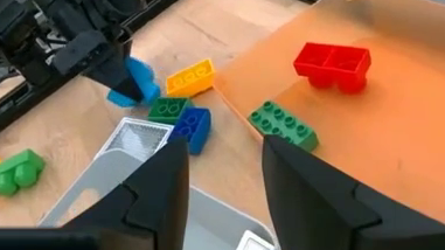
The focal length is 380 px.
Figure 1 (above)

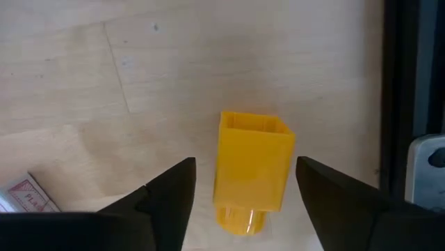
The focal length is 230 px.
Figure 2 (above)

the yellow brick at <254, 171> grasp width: 2.9 cm
